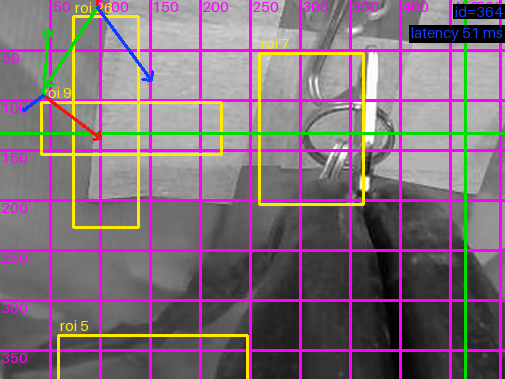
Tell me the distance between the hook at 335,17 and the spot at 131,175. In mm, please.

62 mm

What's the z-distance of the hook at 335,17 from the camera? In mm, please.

143 mm

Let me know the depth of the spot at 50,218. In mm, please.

157 mm

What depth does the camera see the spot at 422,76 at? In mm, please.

157 mm

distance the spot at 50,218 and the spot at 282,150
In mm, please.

60 mm

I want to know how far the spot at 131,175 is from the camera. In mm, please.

155 mm

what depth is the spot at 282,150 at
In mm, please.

162 mm

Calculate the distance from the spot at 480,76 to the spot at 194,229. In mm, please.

88 mm

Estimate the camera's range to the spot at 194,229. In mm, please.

170 mm

